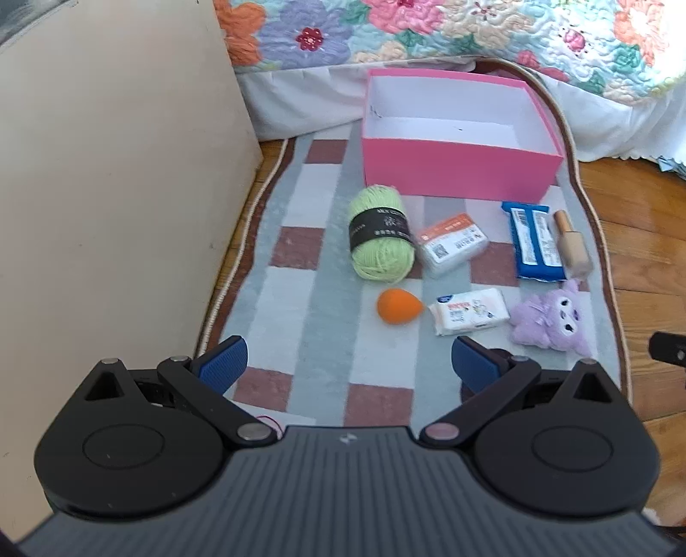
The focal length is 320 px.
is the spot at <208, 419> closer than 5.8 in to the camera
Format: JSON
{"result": true}
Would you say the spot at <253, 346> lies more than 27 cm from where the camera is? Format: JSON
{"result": true}
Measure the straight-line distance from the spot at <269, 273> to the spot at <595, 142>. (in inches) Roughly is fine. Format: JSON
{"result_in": 25}
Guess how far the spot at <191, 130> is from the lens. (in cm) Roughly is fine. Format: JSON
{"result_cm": 32}
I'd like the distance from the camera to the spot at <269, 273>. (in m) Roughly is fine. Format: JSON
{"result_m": 0.41}
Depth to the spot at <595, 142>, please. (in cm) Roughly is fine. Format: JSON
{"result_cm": 44}
